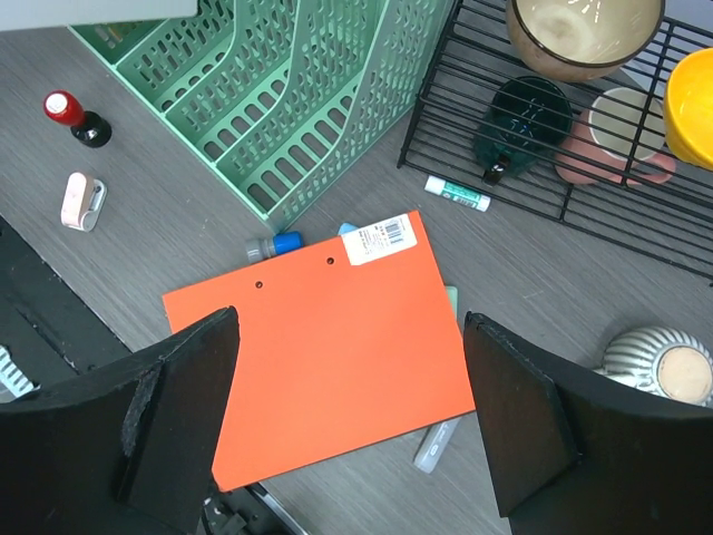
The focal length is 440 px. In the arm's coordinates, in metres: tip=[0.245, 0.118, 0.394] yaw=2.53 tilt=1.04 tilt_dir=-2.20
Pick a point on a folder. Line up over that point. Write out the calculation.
Folder: at (352, 361)
Where the gripper would land: (346, 335)
Gap right in the picture ≈ 0.007 m
Gap up in the picture ≈ -0.031 m
Picture right, in the arm's axes = (cos(yaw), sin(yaw)) = (cos(2.53), sin(2.53)) = (-0.819, 0.574)
Picture up, in the arm's axes = (-sin(yaw), cos(yaw)) = (-0.574, -0.819)
Move = gap right × picture right + gap up × picture up = 0.007 × (-0.819, 0.574) + (-0.031) × (-0.574, -0.819) = (0.012, 0.029) m
Target = tip + move = (0.245, 0.118) + (0.012, 0.029) = (0.257, 0.147) m
Length of the move = √(0.012² + 0.029²) = 0.031 m
Lined up before the move (within 0.02 m)? 0.031 ≥ 0.02, so no
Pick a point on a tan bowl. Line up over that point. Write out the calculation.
Tan bowl: at (568, 39)
Where the gripper would land: (346, 335)
Gap right in the picture ≈ 0.212 m
Gap up in the picture ≈ 0.281 m
Picture right, in the arm's axes = (cos(yaw), sin(yaw)) = (cos(2.53), sin(2.53)) = (-0.819, 0.574)
Picture up, in the arm's axes = (-sin(yaw), cos(yaw)) = (-0.574, -0.819)
Move = gap right × picture right + gap up × picture up = 0.212 × (-0.819, 0.574) + 0.281 × (-0.574, -0.819) = (-0.335, -0.108) m
Target = tip + move = (0.245, 0.118) + (-0.335, -0.108) = (-0.090, 0.010) m
Length of the move = √((-0.335)² + (-0.108)²) = 0.352 m
Lined up before the move (within 0.02 m)? 0.352 ≥ 0.02, so no
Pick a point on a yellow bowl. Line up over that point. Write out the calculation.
Yellow bowl: at (689, 88)
Where the gripper would land: (346, 335)
Gap right in the picture ≈ 0.305 m
Gap up in the picture ≈ 0.216 m
Picture right, in the arm's axes = (cos(yaw), sin(yaw)) = (cos(2.53), sin(2.53)) = (-0.819, 0.574)
Picture up, in the arm's axes = (-sin(yaw), cos(yaw)) = (-0.574, -0.819)
Move = gap right × picture right + gap up × picture up = 0.305 × (-0.819, 0.574) + 0.216 × (-0.574, -0.819) = (-0.374, -0.002) m
Target = tip + move = (0.245, 0.118) + (-0.374, -0.002) = (-0.129, 0.116) m
Length of the move = √((-0.374)² + (-0.002)²) = 0.374 m
Lined up before the move (within 0.02 m)? 0.374 ≥ 0.02, so no
